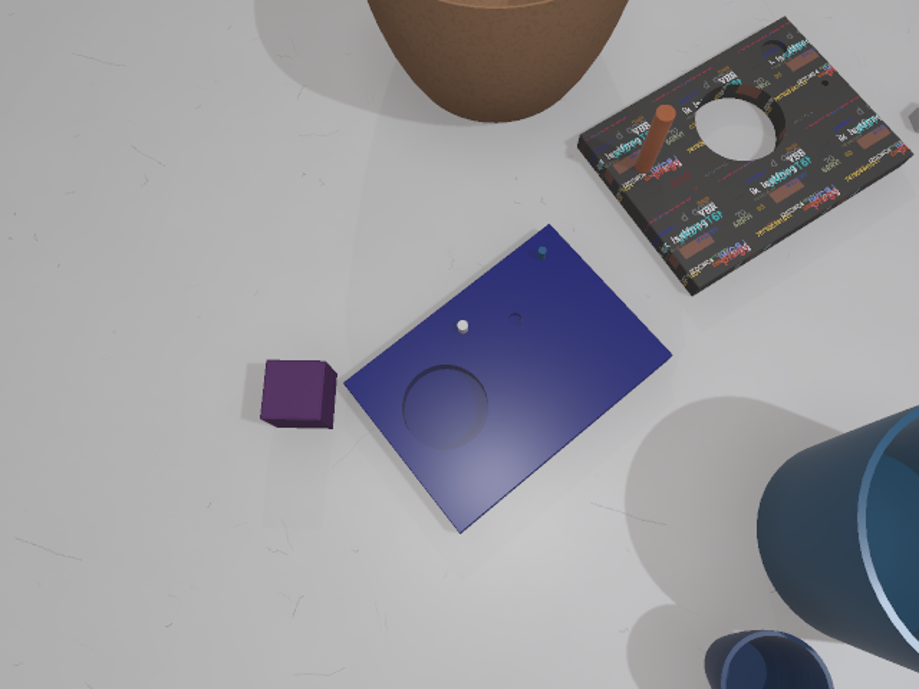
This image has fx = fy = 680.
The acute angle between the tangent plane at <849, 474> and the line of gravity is 2°.
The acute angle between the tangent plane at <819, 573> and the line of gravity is 3°.
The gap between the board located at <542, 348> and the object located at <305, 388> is 0.6cm.
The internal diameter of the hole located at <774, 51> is 1.6cm.
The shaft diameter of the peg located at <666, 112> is 1.0cm.
